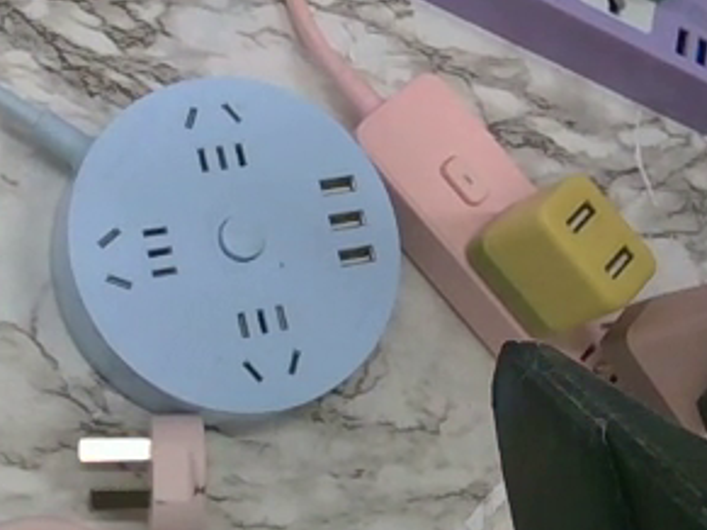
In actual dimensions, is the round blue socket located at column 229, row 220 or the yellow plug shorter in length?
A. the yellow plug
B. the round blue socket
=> A.
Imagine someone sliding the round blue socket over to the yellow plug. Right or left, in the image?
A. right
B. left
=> A.
